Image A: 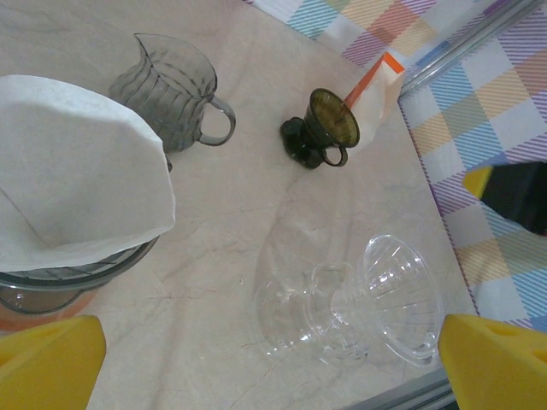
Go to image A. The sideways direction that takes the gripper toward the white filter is left.
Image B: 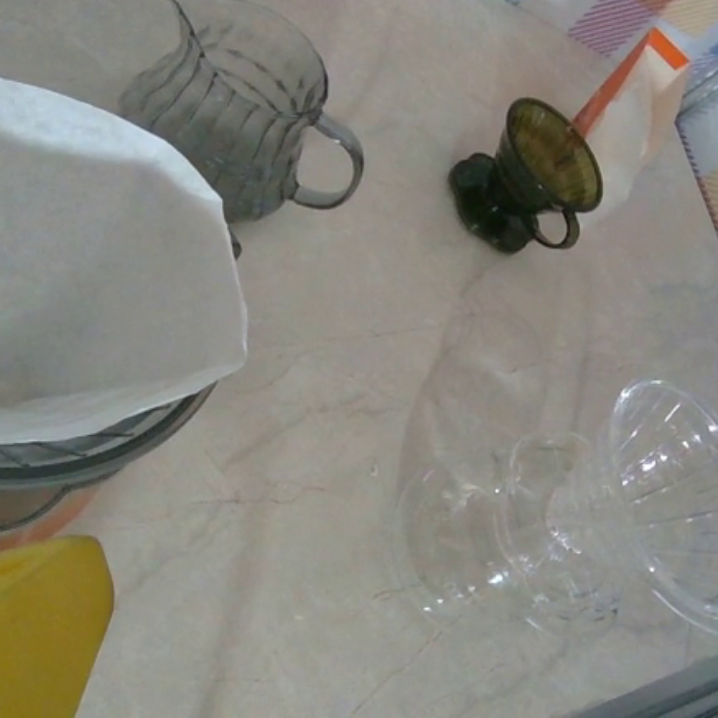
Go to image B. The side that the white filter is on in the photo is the left.
